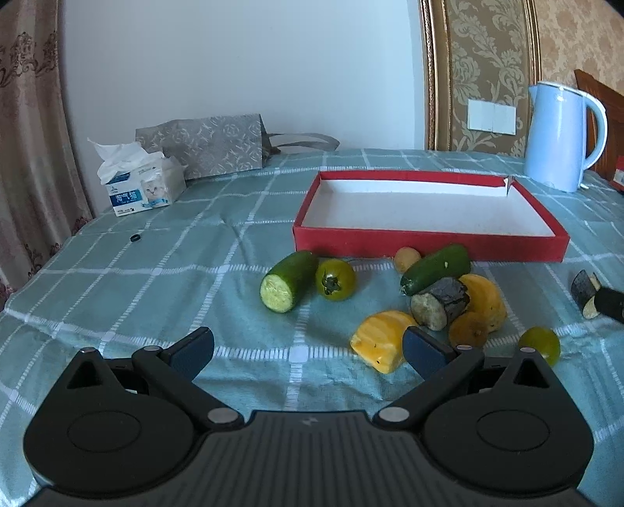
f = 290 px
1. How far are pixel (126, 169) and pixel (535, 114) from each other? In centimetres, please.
84.6 centimetres
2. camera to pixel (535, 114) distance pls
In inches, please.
17.2 inches
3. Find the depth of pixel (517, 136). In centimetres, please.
67.1 centimetres
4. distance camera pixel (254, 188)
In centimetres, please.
49.5 centimetres
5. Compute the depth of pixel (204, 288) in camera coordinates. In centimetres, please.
27.4 centimetres
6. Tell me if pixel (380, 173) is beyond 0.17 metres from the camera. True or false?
True
